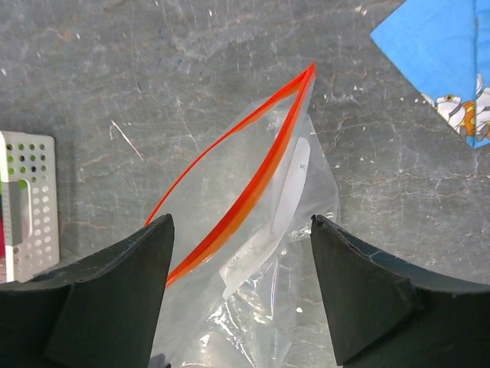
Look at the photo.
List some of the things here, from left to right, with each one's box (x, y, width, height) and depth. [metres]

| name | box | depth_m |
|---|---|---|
| white plastic basket | [0, 131, 59, 151] | 0.393 |
| blue cloth | [371, 0, 119, 148] | 0.285 |

